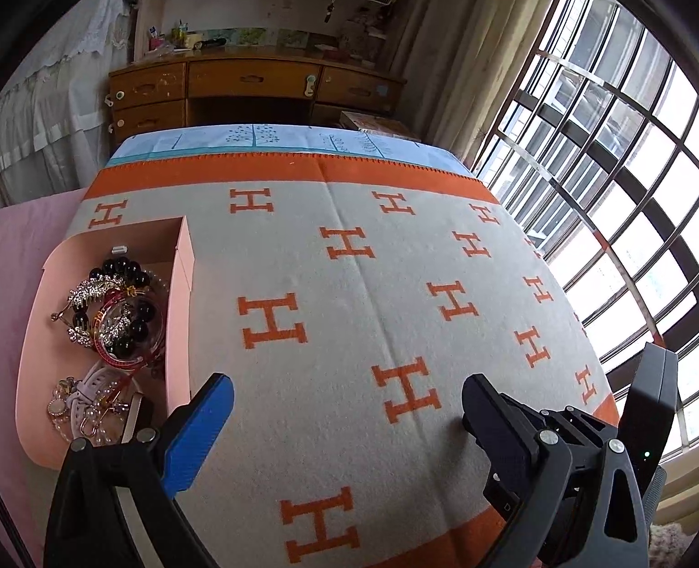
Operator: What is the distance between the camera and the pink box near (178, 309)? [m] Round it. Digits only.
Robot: 0.15
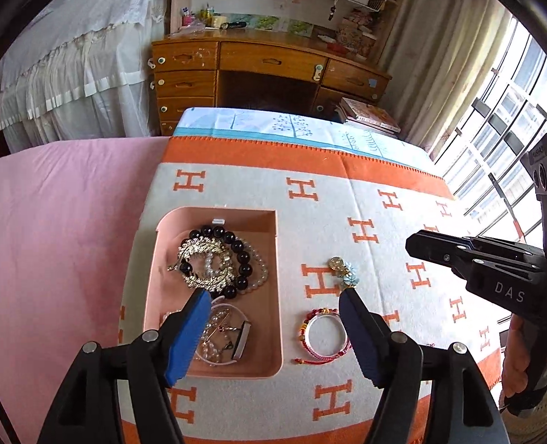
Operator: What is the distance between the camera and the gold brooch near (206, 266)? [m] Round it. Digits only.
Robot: 0.25
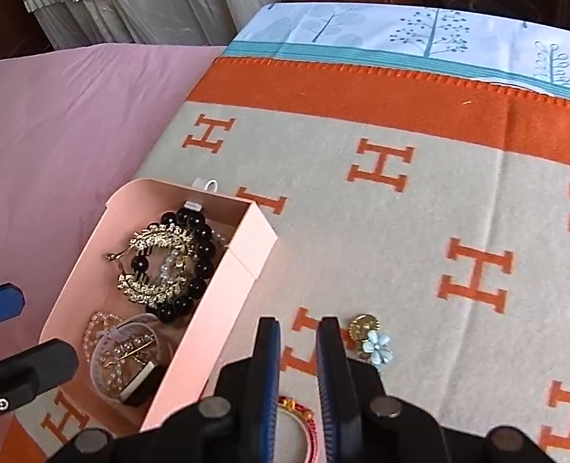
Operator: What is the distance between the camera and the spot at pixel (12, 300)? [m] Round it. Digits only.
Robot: 0.18
